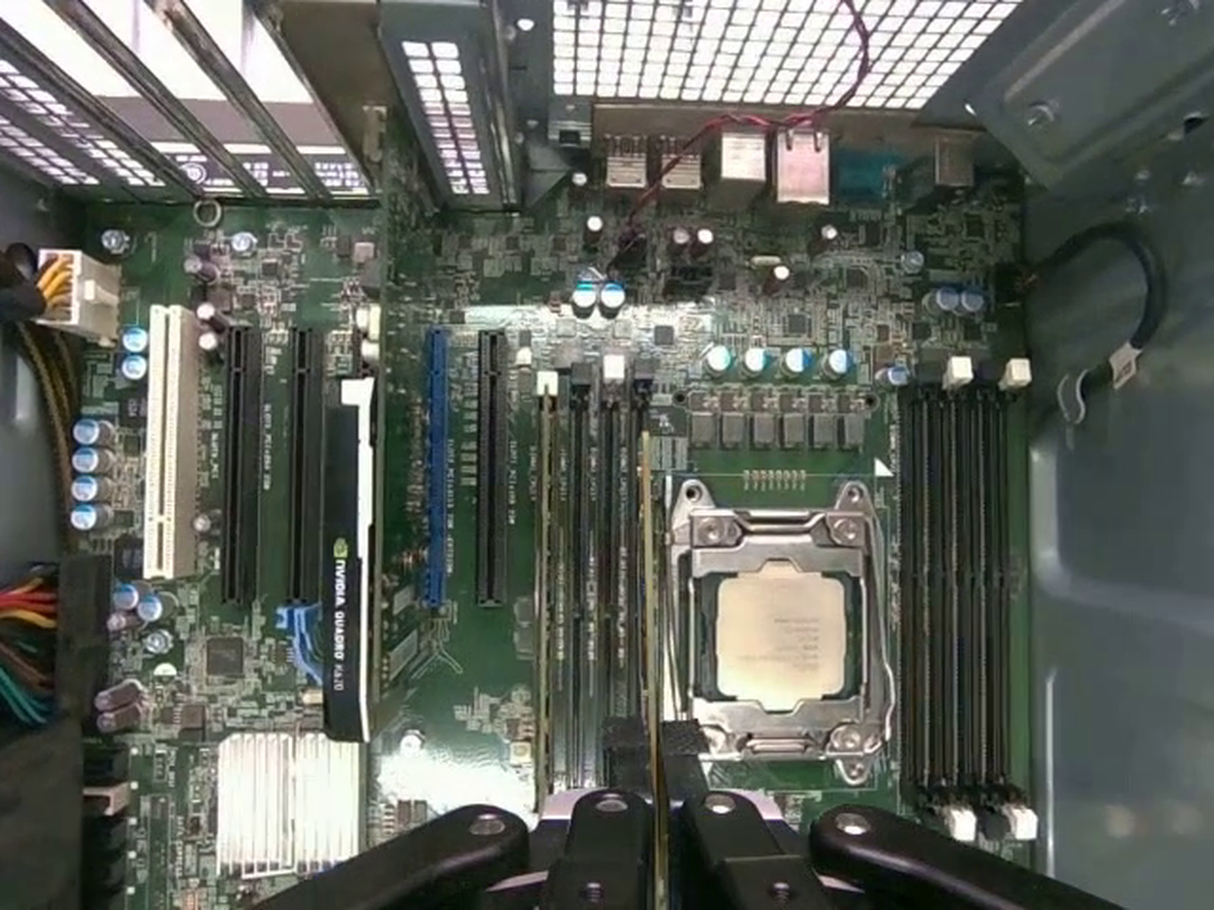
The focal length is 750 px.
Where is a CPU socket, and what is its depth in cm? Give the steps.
Pixel: (778, 653)
Endpoints: (777, 758), (780, 510)
Apparent size = √((780 - 777)² + (758 - 510)²) = 248 px
Actual size ≈ 8.3 cm
Distance = focal length · actual size / apparent size = 750 · 8.3 / 248 = 25.1 cm
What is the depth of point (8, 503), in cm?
22.1
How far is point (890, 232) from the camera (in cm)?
26.3
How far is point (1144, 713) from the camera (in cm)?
21.2
